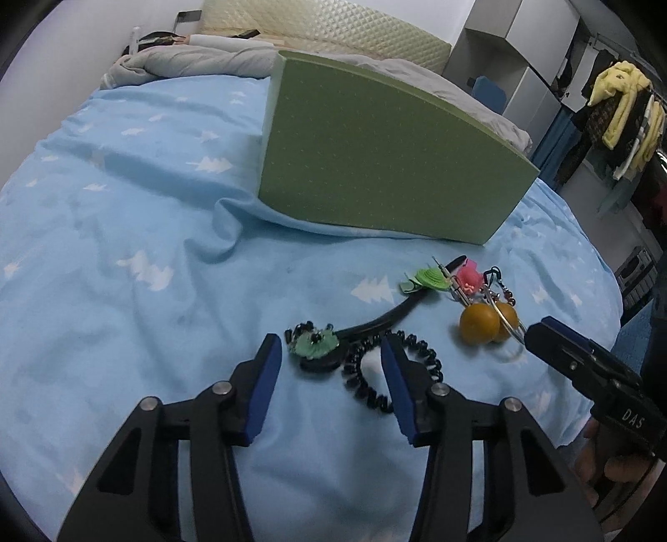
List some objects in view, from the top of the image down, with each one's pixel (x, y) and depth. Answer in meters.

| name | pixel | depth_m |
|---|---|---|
| blue chair | [484, 90] | 1.175 |
| green box | [343, 144] | 0.138 |
| green hair clip | [430, 277] | 0.165 |
| pink hair clip | [470, 280] | 0.185 |
| green hair clip | [316, 344] | 0.123 |
| black coiled hair tie | [356, 381] | 0.121 |

